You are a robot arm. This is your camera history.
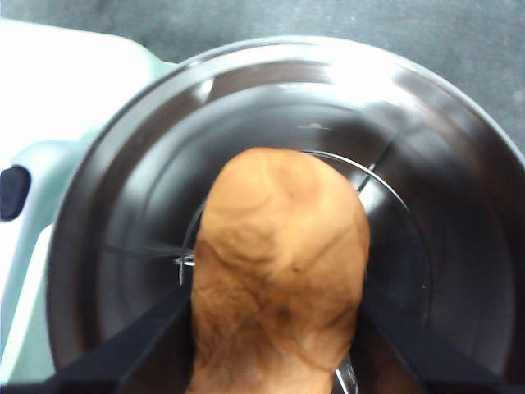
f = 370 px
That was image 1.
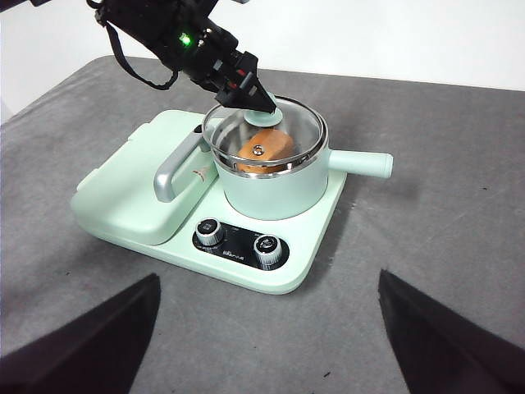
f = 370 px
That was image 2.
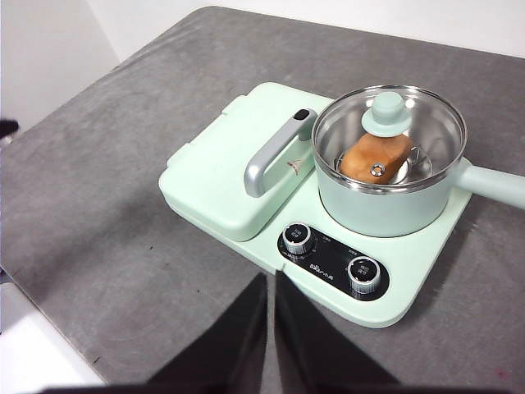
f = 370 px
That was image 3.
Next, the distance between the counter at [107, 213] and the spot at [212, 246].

Roughly 0.204 m.

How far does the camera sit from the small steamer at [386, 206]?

Roughly 0.376 m.

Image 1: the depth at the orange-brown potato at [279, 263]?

Roughly 0.091 m.

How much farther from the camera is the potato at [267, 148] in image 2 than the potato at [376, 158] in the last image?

0.088 m.

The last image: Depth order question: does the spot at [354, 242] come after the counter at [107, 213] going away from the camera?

No.

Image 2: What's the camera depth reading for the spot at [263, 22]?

Roughly 0.831 m.

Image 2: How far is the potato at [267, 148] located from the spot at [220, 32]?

Roughly 0.148 m.

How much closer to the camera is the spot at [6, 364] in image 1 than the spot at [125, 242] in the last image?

0.398 m.

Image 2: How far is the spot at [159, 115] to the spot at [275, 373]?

Roughly 0.462 m.

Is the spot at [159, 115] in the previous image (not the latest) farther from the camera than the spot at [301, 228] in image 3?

Yes.

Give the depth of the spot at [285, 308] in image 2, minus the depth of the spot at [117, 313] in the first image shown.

0.328 m.

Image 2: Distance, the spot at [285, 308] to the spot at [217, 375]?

Roughly 0.110 m.

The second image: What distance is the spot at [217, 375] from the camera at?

Roughly 0.423 m.

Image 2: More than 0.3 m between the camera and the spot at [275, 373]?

Yes.

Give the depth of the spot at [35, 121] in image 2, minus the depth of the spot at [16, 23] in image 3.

-0.351 m.

